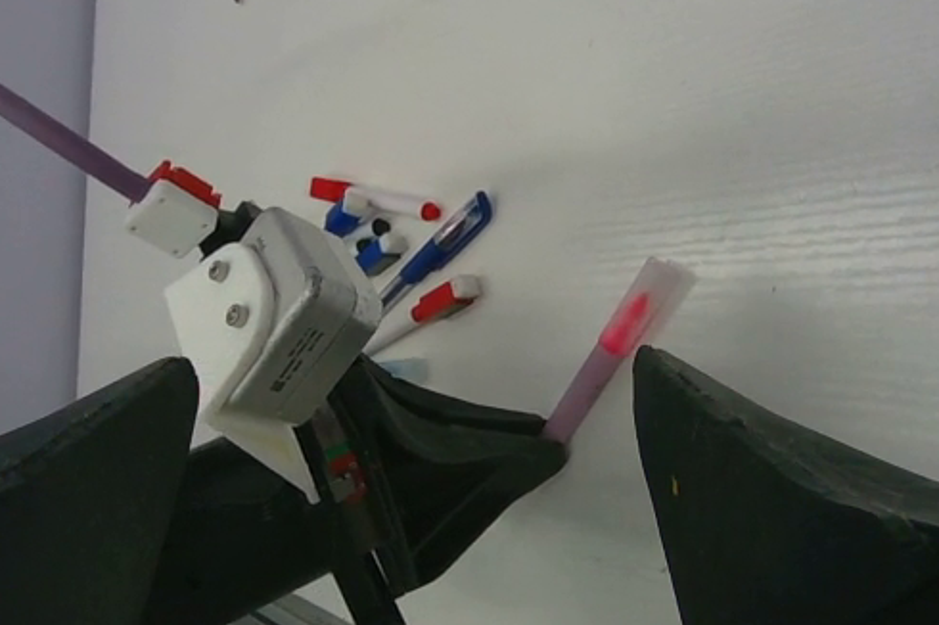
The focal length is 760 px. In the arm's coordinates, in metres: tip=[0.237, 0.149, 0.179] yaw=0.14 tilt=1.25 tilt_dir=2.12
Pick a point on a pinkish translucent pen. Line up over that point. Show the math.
Pinkish translucent pen: at (662, 284)
Where the gripper would land: (779, 382)
Offset right in the image ~ -0.040 m
Offset up in the image ~ 0.038 m
Image right, in the arm's axes = (cos(yaw), sin(yaw)) = (cos(0.14), sin(0.14)) = (0.990, 0.140)
Image up, in the arm's axes = (-sin(yaw), cos(yaw)) = (-0.140, 0.990)
Move = offset right * image right + offset up * image up = -0.040 * (0.990, 0.140) + 0.038 * (-0.140, 0.990) = (-0.045, 0.032) m
Target = tip + move = (0.237, 0.149) + (-0.045, 0.032) = (0.192, 0.181) m
Length of the move = sqrt((-0.045)**2 + 0.032**2) = 0.055 m
Lined up to begin with (within 0.02 m)? 0.055 >= 0.02, so no
